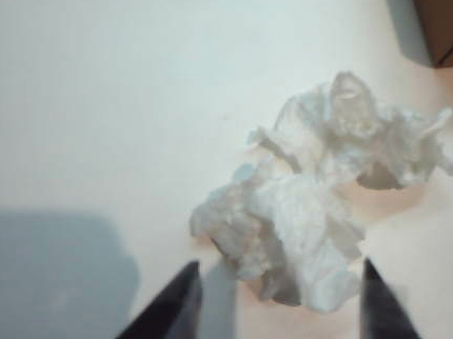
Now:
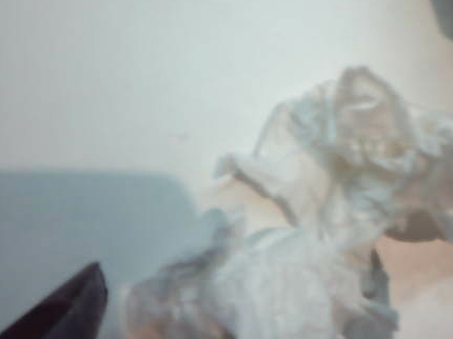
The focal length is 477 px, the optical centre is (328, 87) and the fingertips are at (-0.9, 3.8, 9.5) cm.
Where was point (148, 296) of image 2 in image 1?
[208, 211]
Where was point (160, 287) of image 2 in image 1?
[218, 203]
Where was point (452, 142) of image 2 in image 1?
[402, 121]
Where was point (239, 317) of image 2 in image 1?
[273, 212]
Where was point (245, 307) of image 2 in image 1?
[276, 208]
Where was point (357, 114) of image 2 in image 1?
[344, 100]
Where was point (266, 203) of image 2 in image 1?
[280, 162]
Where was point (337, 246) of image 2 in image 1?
[328, 186]
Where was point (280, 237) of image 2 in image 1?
[293, 178]
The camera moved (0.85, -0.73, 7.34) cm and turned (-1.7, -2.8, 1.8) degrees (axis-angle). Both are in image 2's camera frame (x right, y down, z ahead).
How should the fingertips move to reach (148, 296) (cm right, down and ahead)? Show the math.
Match in image 1: (208, 211)
Lens distortion: small
With the camera's turn undone = (208, 211) rotated by (1.7, 2.8, -1.8) degrees = (237, 198)
Shift in y = 198 - 296 = -98 px
Pixels from centre = 198 - 87 = 111 px
Depth = (focal length × move down - pixels from centre × move ahead) / shift = (477 × (-0.73) - 111 × 7.34) / (-98) = (-348.21 - 814.74) / (-98) = -1162.95 / (-98) = 11.9 cm
Right of the camera = (x - centre x) × depth / focal length = (148 - 328) × 11.9 / 477 = -4.5 cm
Down from the camera = (y - centre y) × depth / focal length = (296 - 87) × 11.9 / 477 = 5.2 cm
Offset = (right, down, depth) - fingertips = (-4.5, 5.2, 11.9) - (-0.9, 3.8, 9.5) = (-3.6, 1.4, 2.4) cm
Would closing now pinch that exact spot? no
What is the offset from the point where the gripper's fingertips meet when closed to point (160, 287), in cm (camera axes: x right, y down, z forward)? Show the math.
Match in image 1: (218, 203)
Lens distortion: small
With the camera's turn undone = (218, 203) rotated by (1.7, 2.8, -1.8) degrees = (246, 190)
Shift in y = 190 - 287 = -97 px
Pixels from centre = 190 - 87 = 103 px
Depth = (focal length × move down - pixels from centre × move ahead) / shift = (477 × (-0.73) - 103 × 7.34) / (-97) = (-348.21 - 756.02) / (-97) = -1104.23 / (-97) = 11.4 cm
Right of the camera = (x - centre x) × depth / focal length = (160 - 328) × 11.4 / 477 = -4.0 cm
Down from the camera = (y - centre y) × depth / focal length = (287 - 87) × 11.4 / 477 = 4.8 cm
Offset = (right, down, depth) - fingertips = (-4.0, 4.8, 11.4) - (-0.9, 3.8, 9.5) = (-3.1, 1.0, 1.9) cm
Would closing now pinch that exact spot? maybe
